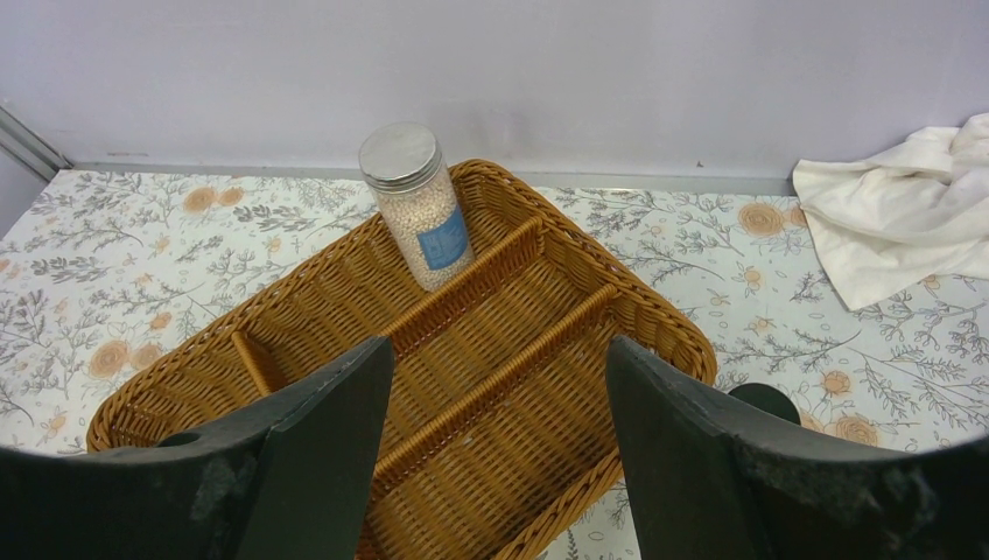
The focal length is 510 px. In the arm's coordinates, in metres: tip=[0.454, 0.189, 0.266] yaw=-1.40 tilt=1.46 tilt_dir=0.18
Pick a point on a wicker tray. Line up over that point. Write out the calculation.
Wicker tray: pixel (499, 461)
Going straight down, the gripper lands at: (550, 504)
Gap right in the picture ≈ -0.036 m
Gap up in the picture ≈ 0.032 m
Picture right, in the arm's axes = (cos(yaw), sin(yaw)) = (cos(-1.40), sin(-1.40)) = (0.170, -0.985)
Picture up, in the arm's axes = (-sin(yaw), cos(yaw)) = (0.985, 0.170)
Move = gap right * picture right + gap up * picture up = -0.036 * (0.170, -0.985) + 0.032 * (0.985, 0.170) = (0.025, 0.041) m
New position = tip + move = (0.454, 0.189) + (0.025, 0.041) = (0.479, 0.230) m
Length of the move = sqrt(0.025^2 + 0.041^2) = 0.048 m
Lined up before moving (within 0.02 m)? 0.048 >= 0.02, so no
